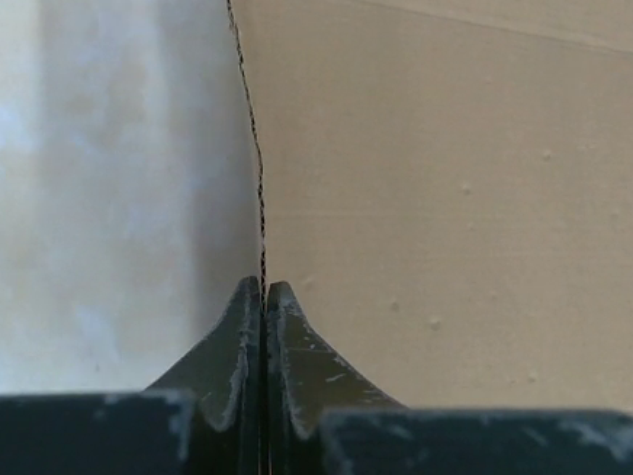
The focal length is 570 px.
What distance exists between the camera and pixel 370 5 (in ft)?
0.790

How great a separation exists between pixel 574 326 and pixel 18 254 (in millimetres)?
250

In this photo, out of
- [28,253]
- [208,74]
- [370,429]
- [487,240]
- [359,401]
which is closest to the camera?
[370,429]

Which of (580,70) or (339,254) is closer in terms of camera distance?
(339,254)

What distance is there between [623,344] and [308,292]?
179 mm

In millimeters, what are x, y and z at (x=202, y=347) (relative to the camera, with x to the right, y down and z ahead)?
(-20, 19, 99)

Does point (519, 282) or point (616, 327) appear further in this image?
point (616, 327)

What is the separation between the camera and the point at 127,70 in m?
0.210

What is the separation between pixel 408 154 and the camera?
0.246 meters

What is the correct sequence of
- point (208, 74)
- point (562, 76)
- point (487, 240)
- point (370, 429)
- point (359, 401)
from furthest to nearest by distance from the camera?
point (562, 76) → point (487, 240) → point (208, 74) → point (359, 401) → point (370, 429)

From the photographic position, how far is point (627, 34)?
0.307 m

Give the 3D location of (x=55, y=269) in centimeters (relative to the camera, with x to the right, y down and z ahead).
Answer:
(-9.5, 1.2, 20.0)

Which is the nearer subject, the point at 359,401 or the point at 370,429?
the point at 370,429

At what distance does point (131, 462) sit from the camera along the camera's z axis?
0.031 meters

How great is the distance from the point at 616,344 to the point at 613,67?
142 mm

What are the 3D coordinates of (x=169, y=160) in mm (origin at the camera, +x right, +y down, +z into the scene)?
(-58, -30, 217)

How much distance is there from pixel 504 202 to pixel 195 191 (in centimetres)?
14.2

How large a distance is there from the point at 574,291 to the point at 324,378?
0.234 meters

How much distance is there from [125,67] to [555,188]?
0.206 meters

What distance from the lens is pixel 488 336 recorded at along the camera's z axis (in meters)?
0.260

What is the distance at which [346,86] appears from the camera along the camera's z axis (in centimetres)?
23.3

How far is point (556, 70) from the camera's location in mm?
285

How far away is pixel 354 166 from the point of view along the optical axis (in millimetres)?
234
